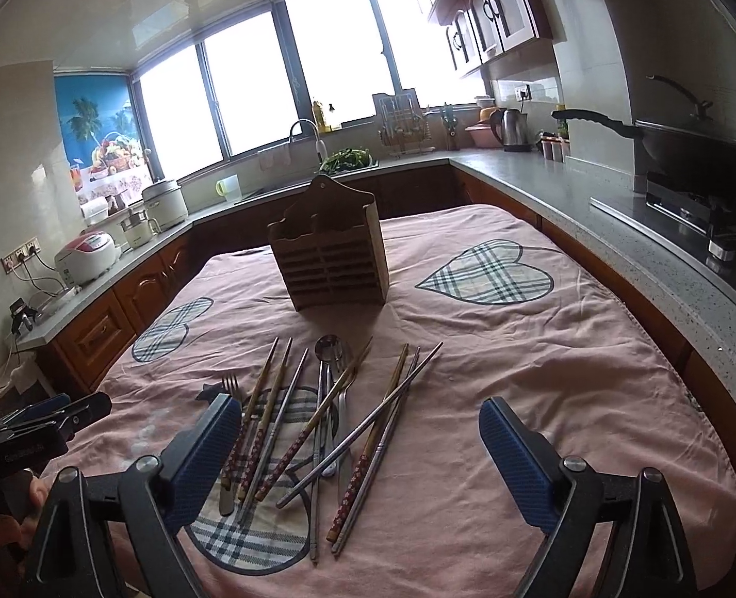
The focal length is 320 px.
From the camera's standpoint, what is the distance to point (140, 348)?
1.575 ft

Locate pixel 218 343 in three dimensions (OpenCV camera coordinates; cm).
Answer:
(-22.6, 6.6, 44.2)

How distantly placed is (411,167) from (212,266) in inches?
40.92

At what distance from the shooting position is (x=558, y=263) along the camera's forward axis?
1.389 ft

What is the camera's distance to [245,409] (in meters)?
0.315

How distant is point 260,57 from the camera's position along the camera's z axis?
5.673 ft

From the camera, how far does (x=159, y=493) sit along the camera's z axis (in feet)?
0.189

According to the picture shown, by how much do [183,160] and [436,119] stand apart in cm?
195.2

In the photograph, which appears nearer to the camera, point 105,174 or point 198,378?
point 198,378

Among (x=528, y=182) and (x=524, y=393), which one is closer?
(x=524, y=393)

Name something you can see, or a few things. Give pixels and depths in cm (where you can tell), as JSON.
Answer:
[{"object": "wok", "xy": [687, 157]}, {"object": "spoon", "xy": [329, 350], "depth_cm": 35.7}]

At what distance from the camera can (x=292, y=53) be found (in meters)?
1.712

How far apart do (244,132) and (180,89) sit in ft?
2.430

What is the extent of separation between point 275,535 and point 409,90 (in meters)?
2.100

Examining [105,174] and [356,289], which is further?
[105,174]

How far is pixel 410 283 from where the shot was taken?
483mm

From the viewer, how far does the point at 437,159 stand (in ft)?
4.649

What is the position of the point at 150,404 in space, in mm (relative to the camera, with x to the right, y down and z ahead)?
(-294, 141, 339)
